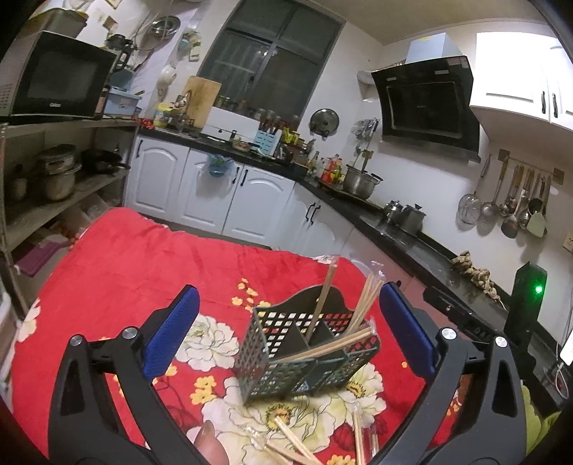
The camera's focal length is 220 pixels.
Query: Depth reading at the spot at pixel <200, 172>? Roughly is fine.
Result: 1.4 m.
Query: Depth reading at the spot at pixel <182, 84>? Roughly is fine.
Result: 1.5 m.
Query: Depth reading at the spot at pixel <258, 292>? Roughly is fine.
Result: 0.5 m.
